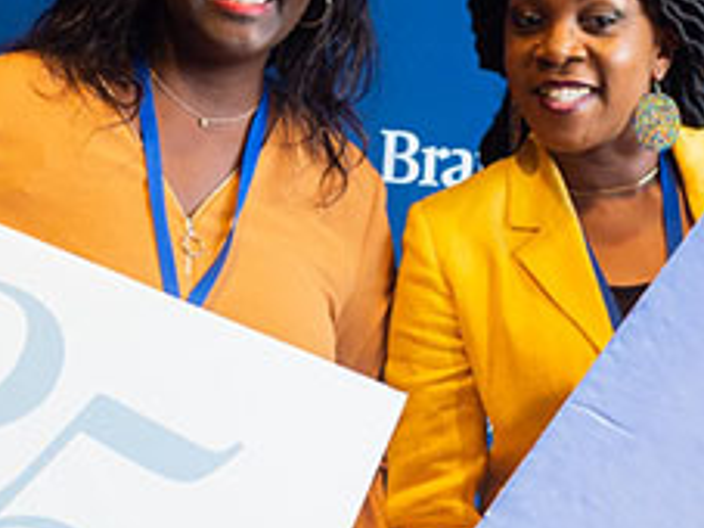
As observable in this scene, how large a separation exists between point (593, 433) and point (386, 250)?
0.40 meters

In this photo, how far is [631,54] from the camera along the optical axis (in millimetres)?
1379

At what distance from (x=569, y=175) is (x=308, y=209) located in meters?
0.27

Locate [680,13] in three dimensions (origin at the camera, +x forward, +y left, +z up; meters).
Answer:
(1.41, -0.32, 0.25)

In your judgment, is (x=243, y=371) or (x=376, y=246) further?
(x=376, y=246)

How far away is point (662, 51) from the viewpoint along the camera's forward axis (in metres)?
1.44

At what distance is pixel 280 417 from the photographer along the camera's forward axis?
1278mm

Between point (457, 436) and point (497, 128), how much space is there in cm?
35

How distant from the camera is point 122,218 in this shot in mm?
1346

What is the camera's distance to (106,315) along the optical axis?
1255 mm

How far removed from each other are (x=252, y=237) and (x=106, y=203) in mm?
148

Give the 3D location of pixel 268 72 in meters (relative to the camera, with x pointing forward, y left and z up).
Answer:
(1.61, 0.10, 0.22)

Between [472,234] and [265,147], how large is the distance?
236mm

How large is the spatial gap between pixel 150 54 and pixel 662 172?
1.75 feet

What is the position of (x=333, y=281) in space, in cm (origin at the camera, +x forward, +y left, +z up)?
(144, 2, -2)

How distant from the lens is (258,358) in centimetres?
127

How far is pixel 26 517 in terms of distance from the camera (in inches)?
49.5

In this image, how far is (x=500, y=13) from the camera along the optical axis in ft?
4.84

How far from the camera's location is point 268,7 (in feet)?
4.58

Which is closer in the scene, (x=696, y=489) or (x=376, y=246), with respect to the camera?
(x=696, y=489)

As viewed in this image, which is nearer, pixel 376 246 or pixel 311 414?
pixel 311 414
